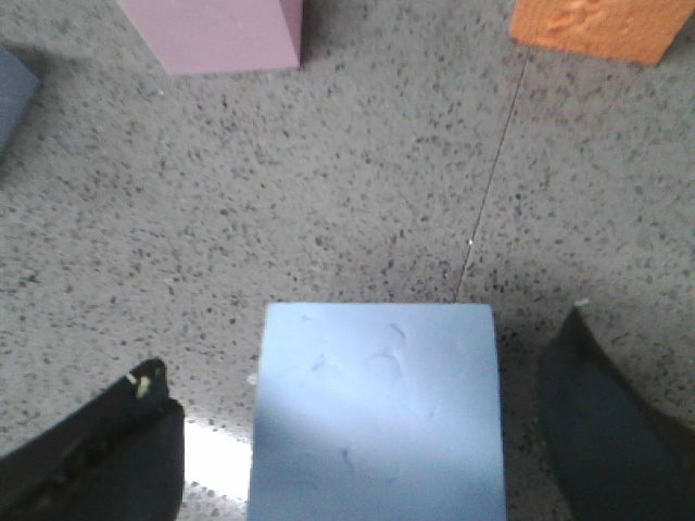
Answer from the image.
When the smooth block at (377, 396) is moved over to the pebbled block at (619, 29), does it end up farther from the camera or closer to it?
Farther.
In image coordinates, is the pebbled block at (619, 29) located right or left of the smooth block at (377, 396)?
Right.
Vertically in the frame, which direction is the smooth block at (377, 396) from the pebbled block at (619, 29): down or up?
Down.
